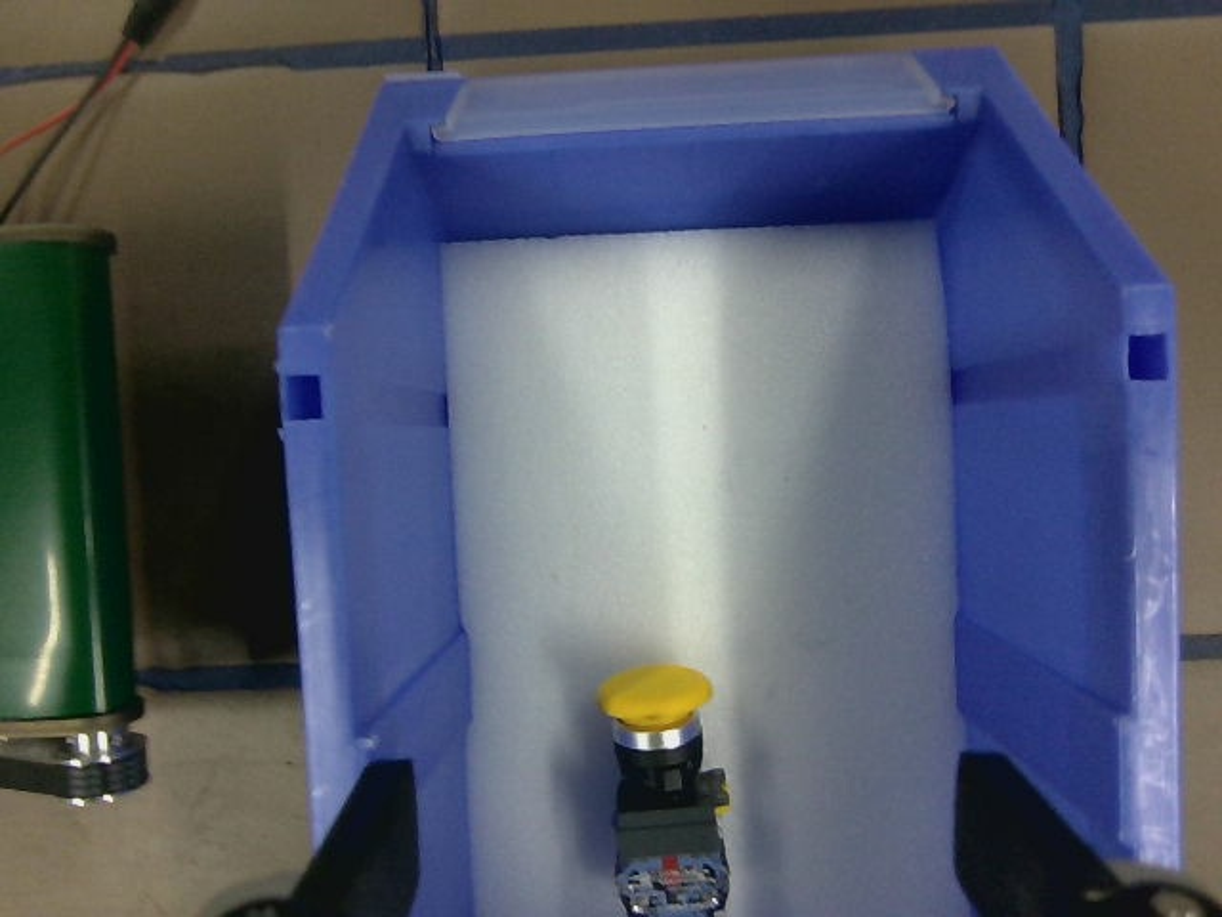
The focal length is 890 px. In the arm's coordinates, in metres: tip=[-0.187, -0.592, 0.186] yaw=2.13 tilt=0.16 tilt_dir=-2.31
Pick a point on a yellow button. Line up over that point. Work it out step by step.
Yellow button: pixel (652, 698)
Spot straight below the gripper: (670, 642)
Offset right in the picture ≈ -0.007 m
Offset up in the picture ≈ -0.013 m
Picture right, in the arm's axes = (cos(yaw), sin(yaw)) = (cos(2.13), sin(2.13)) = (-0.531, 0.848)
Picture up, in the arm's axes = (-sin(yaw), cos(yaw)) = (-0.848, -0.531)
Move = offset right · picture right + offset up · picture up = -0.007 · (-0.531, 0.848) + (-0.013) · (-0.848, -0.531) = (0.015, 0.001) m
Target = tip + move = (-0.187, -0.592) + (0.015, 0.001) = (-0.172, -0.591) m
Length of the move = √(0.015² + 0.001²) = 0.015 m
Lined up to begin with (within 0.02 m)? 0.015 < 0.02, so yes
